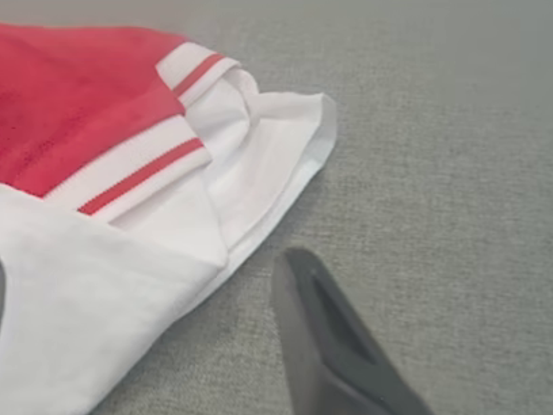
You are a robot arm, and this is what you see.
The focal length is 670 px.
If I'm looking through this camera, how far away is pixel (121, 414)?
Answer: About 161 millimeters.
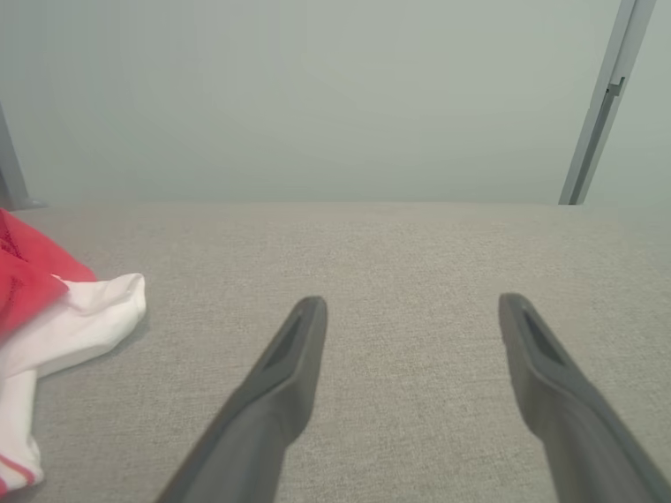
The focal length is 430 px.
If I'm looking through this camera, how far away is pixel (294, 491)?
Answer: About 196 millimeters.
